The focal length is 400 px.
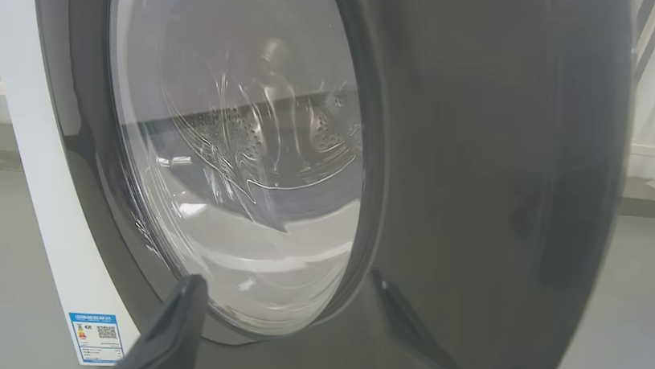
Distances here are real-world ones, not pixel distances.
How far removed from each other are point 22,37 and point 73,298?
0.345 m

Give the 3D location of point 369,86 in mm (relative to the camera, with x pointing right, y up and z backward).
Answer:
(13, 31, -132)

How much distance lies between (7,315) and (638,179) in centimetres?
205.4

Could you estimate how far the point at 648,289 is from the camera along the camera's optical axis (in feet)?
3.471

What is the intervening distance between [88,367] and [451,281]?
68.5 cm

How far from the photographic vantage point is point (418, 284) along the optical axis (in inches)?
5.39

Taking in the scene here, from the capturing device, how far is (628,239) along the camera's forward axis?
1.315 metres

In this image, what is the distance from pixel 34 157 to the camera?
1.398 feet

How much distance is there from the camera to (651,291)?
1.052 meters

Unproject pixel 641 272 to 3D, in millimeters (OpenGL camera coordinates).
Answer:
(879, -247, -1142)

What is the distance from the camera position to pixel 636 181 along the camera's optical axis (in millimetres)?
1601

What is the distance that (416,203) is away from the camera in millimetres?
132

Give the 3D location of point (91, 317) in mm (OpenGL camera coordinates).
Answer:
(-342, -192, -533)

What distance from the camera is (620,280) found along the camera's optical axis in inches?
42.95

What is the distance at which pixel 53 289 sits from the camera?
733mm
